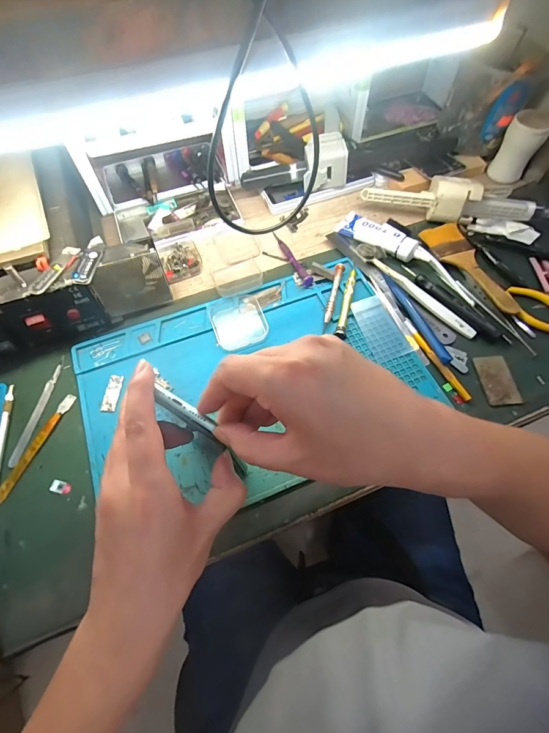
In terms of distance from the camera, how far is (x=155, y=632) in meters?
0.203

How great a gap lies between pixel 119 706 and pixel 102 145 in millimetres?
582

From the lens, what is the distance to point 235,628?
1.625 ft

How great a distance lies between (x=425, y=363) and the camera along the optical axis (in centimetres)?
41.4

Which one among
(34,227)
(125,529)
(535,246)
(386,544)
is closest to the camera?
(125,529)

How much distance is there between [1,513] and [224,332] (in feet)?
0.951

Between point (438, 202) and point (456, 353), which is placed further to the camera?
point (438, 202)

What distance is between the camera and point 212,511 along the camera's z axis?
0.740 feet

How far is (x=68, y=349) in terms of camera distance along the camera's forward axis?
42.7 cm

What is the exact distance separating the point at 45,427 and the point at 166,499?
25.9 centimetres

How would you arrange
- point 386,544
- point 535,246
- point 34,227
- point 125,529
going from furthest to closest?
point 386,544 > point 535,246 > point 34,227 > point 125,529

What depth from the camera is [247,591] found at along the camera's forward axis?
0.519 meters

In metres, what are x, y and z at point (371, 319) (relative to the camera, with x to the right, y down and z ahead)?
(0.122, -0.059, 0.443)

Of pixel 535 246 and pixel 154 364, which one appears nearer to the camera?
pixel 154 364

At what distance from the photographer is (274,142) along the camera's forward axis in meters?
0.584

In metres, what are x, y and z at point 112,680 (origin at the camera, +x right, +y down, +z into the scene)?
(-0.090, 0.173, 0.194)

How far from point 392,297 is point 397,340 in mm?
60

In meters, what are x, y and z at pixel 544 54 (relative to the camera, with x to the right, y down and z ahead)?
(0.398, -0.459, 0.519)

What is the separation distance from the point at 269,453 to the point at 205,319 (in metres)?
0.284

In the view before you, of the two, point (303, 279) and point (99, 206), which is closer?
point (303, 279)

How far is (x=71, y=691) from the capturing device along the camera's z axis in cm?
19.2

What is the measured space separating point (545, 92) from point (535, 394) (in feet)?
1.573

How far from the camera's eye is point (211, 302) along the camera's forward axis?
0.454 meters
